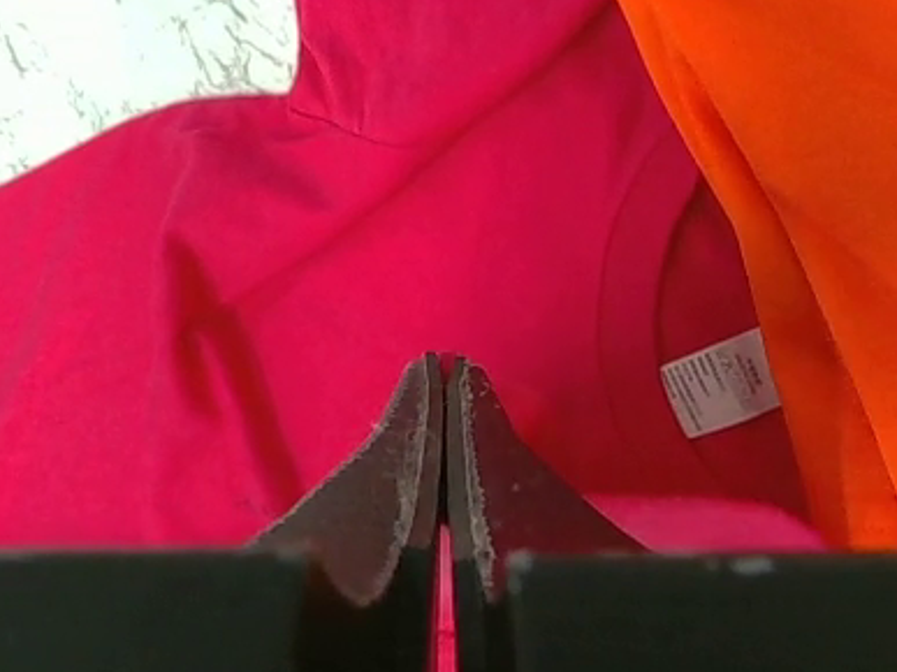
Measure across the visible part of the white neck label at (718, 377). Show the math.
Real span ≈ 2.5 cm
Edge pixels: (706, 346), (736, 424)
Span in the image = sqrt((736 - 706)^2 + (424 - 346)^2) = 84 px
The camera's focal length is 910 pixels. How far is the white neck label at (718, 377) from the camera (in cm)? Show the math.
Depth = focal length * real span / span in the image = 910 * 2.5 / 84 = 27.1 cm
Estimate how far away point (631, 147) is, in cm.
28.6
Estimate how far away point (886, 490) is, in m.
0.200
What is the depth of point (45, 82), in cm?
43.9
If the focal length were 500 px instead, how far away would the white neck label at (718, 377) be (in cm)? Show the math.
Depth = focal length * real span / span in the image = 500 * 2.5 / 84 = 14.9 cm
